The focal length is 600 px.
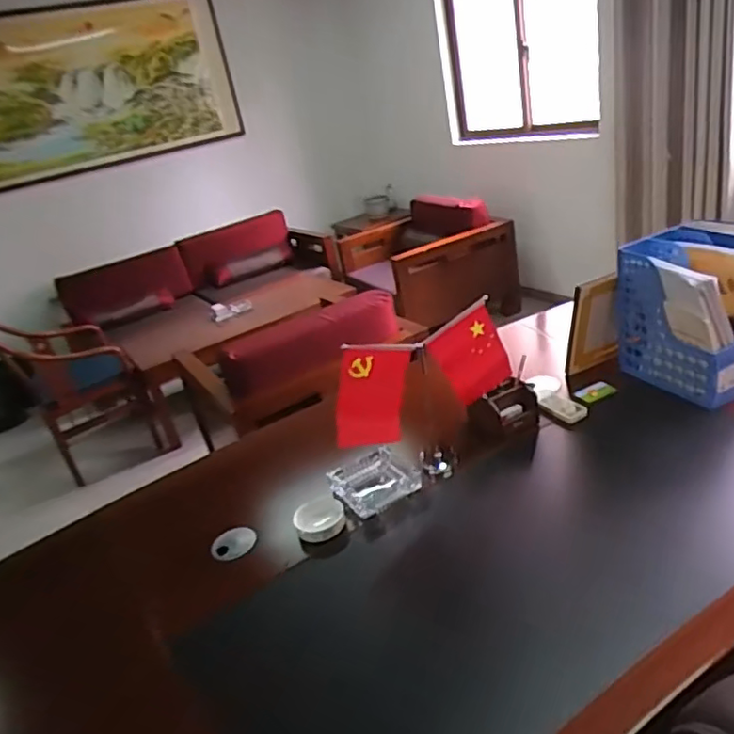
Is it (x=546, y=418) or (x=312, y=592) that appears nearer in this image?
(x=312, y=592)

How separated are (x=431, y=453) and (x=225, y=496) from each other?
2.073 feet

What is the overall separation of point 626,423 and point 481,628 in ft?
1.85

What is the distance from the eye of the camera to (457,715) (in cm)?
120.0

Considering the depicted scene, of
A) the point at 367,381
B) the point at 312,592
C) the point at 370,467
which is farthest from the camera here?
the point at 370,467

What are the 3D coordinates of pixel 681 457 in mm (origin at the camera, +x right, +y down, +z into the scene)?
(690, 199, 1322)

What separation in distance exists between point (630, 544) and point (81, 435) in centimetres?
225.7

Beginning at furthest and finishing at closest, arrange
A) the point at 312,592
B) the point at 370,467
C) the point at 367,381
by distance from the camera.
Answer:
the point at 370,467 → the point at 367,381 → the point at 312,592

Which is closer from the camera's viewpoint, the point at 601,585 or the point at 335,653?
the point at 335,653

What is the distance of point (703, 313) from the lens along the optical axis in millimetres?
1179

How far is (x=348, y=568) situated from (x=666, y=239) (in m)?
1.00

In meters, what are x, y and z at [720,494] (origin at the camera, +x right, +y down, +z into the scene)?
(0.764, 0.276, 1.304)

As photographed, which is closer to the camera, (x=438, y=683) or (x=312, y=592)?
(x=312, y=592)

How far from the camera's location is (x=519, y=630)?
1.25 m

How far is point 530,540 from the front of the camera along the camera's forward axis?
1.26 metres

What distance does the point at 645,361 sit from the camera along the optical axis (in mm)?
1440

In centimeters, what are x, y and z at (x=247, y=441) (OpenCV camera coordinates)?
(-30.9, 19.4, 156.4)

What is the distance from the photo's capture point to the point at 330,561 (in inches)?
41.76

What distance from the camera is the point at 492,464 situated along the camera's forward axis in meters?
1.29

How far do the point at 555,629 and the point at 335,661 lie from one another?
0.49 meters

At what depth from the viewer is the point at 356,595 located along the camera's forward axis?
108.9cm

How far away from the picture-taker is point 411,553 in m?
1.14

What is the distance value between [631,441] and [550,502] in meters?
0.26
